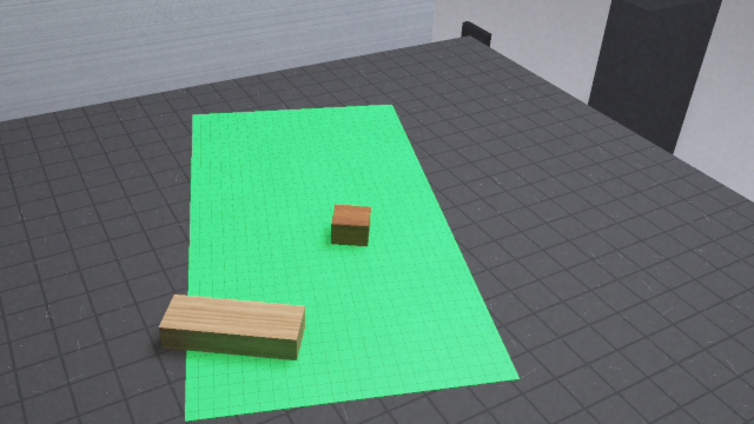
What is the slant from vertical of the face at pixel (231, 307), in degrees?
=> 90°.
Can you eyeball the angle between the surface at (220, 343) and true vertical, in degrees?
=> 0°.
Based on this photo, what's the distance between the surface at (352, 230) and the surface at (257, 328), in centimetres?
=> 15.4 cm.
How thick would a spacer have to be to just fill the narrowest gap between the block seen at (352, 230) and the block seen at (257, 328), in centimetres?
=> 11.3 cm.
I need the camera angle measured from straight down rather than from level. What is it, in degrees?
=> 55°.
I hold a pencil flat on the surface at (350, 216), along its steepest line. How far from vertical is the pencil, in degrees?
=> 90°.
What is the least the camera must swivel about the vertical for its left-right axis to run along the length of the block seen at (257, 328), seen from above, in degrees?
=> 5°.
